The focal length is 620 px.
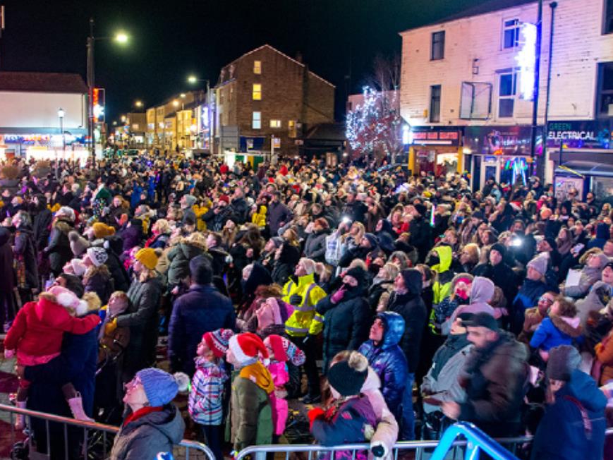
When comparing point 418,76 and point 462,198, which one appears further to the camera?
point 418,76

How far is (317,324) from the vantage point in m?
7.18

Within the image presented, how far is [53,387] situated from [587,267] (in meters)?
6.38

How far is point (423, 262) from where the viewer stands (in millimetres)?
12265

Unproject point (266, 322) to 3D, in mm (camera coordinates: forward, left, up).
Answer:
(6227, 403, -927)

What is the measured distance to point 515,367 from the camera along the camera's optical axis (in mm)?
4277

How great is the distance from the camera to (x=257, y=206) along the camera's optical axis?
1391 centimetres

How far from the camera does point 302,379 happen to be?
793cm

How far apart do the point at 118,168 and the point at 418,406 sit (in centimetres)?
2854

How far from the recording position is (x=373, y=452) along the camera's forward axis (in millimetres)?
3743

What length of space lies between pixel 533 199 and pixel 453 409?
14.2m

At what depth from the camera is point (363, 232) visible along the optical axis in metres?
9.60

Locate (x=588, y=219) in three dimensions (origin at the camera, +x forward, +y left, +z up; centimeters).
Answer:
(1460, -651, 25)

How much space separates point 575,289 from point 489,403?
12.6 ft

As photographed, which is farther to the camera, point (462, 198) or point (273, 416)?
point (462, 198)

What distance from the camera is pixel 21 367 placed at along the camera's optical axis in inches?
210

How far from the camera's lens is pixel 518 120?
26343 millimetres

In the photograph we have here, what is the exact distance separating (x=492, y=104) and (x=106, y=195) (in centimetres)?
1909

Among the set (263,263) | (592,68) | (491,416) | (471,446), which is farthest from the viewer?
(592,68)

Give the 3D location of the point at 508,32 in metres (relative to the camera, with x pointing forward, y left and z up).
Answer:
(26.51, -8.49, 8.31)

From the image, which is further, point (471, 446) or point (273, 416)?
point (273, 416)

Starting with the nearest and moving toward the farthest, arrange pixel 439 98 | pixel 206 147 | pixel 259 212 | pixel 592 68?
pixel 259 212
pixel 592 68
pixel 439 98
pixel 206 147

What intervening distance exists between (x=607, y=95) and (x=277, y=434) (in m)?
22.6
